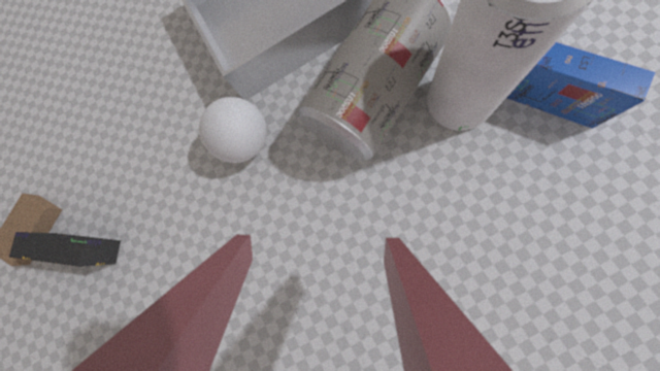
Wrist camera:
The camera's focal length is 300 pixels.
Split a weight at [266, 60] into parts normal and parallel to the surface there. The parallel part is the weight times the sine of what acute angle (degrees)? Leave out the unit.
90

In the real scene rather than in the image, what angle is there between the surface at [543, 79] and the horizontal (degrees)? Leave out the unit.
90

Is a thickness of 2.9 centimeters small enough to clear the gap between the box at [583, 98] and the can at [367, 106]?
yes

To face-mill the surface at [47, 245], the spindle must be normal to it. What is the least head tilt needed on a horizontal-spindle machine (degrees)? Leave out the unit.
90

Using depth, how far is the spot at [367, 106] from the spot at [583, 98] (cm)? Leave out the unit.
15.2

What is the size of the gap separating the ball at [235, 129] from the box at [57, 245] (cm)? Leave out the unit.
12.0

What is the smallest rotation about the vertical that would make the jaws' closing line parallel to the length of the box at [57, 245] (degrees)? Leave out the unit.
4

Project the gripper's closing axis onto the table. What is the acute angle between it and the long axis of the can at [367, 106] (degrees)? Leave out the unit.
58

